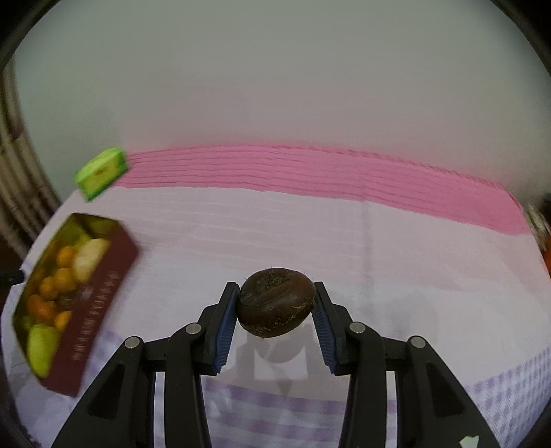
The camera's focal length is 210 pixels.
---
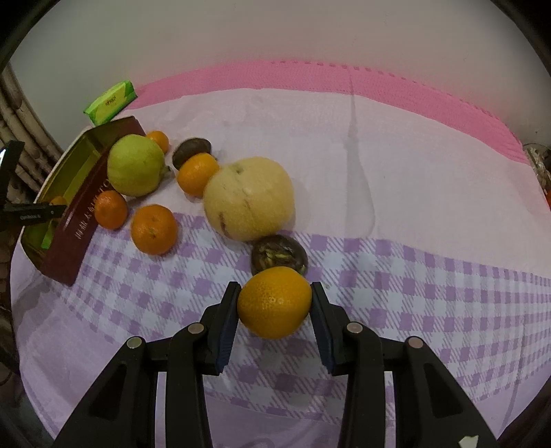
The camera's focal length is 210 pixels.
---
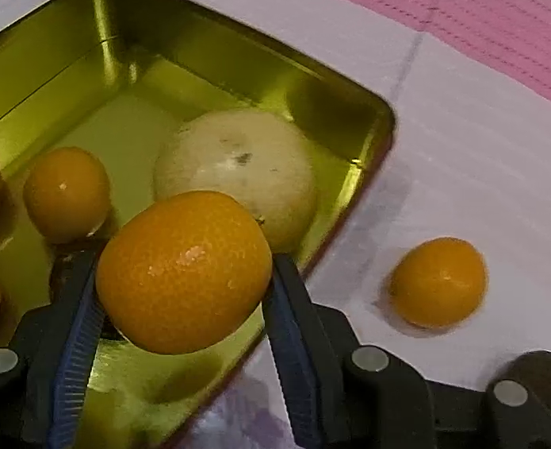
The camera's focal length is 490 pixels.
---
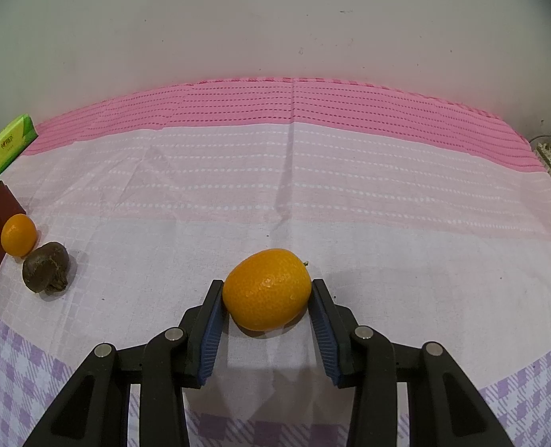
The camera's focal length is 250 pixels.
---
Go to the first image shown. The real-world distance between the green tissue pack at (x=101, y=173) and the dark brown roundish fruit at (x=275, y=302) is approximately 0.486 meters.
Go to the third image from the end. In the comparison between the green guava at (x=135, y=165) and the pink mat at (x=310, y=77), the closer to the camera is the green guava.
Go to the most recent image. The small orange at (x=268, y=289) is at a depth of 0.096 meters.
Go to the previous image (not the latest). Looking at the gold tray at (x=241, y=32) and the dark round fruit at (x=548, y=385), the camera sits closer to the dark round fruit.
